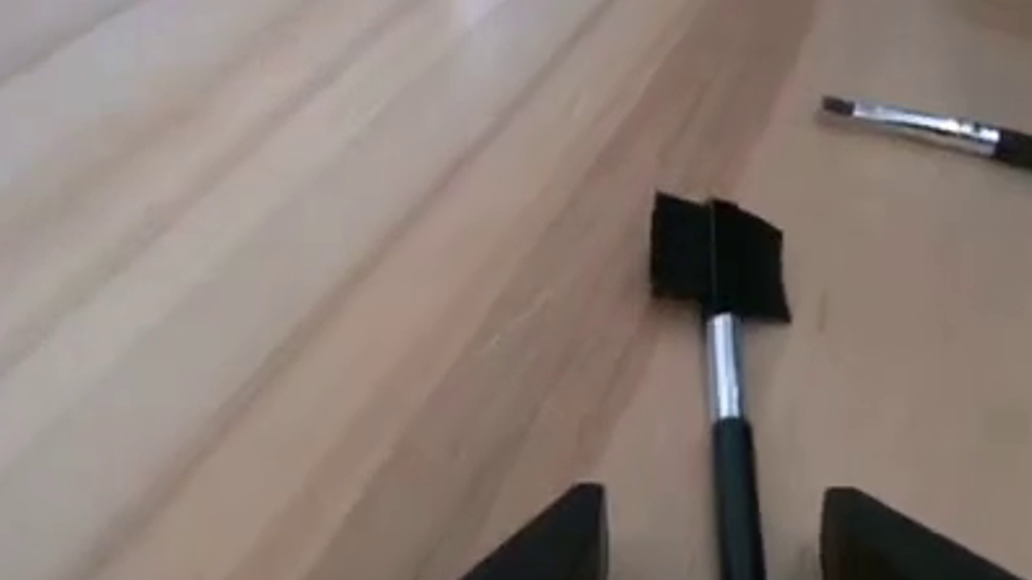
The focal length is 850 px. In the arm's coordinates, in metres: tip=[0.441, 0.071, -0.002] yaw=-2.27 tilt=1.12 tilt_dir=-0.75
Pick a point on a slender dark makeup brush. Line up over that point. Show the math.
Slender dark makeup brush: pixel (734, 508)
Spot straight below the gripper: (717, 537)
Offset right in the image ≈ 0.003 m
Offset up in the image ≈ 0.005 m
Image right, in the arm's axes = (cos(yaw), sin(yaw)) = (cos(-2.27), sin(-2.27)) = (-0.644, -0.765)
Image up, in the arm's axes = (-sin(yaw), cos(yaw)) = (0.765, -0.644)
Move = offset right × image right + offset up × image up = 0.003 × (-0.644, -0.765) + 0.005 × (0.765, -0.644) = (0.002, -0.006) m
New position = tip + move = (0.441, 0.071) + (0.002, -0.006) = (0.443, 0.065) m
Distance to move = √(0.002² + (-0.006)²) = 0.006 m
Lined up to begin with (within 0.02 m)? 0.006 < 0.02, so yes
